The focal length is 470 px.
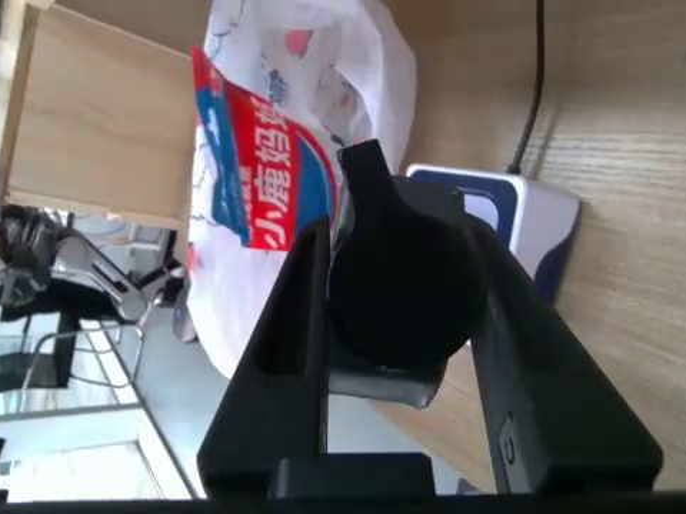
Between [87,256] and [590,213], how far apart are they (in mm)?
1882

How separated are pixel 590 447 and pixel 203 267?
0.396 metres

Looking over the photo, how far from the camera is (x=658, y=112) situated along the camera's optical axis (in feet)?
0.866

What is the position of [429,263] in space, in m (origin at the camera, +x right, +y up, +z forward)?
(0.018, -0.001, 0.097)

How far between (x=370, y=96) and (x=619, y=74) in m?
0.160

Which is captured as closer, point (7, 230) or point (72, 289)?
point (7, 230)

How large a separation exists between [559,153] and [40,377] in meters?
3.291

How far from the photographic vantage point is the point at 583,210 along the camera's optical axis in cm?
28.8

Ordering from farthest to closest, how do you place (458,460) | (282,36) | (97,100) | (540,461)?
1. (97,100)
2. (282,36)
3. (458,460)
4. (540,461)

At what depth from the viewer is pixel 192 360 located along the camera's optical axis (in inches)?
93.19

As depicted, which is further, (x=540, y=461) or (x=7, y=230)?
(x=7, y=230)

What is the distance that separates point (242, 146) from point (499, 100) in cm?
20.4

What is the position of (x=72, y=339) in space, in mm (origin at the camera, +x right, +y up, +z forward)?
(-1657, -504, 2891)

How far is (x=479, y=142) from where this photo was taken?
35.3 cm

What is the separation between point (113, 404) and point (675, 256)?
3.086 meters

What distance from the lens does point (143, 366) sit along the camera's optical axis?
2857 millimetres

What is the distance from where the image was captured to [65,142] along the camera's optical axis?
708 millimetres

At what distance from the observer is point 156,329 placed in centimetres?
279.7

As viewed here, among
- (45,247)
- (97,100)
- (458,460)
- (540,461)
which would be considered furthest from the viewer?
(45,247)

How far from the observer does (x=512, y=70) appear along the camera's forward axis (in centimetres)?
34.1

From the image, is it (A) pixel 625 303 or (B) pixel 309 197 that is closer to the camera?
(A) pixel 625 303

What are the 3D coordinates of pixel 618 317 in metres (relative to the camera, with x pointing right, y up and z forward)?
(0.159, -0.035, 0.265)

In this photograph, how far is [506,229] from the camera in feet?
0.854
